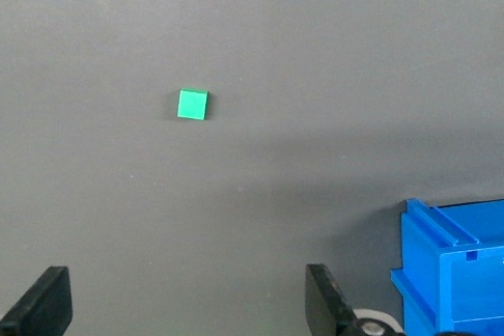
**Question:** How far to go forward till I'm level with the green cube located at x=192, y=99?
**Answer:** 39.8 centimetres more.

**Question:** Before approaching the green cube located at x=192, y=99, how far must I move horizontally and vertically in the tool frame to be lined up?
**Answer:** The gripper should go 2.1 centimetres to the left and 8.4 centimetres up.

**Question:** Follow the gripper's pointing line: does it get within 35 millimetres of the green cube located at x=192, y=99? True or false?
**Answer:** false

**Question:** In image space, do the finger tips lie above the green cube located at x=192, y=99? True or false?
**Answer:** False.

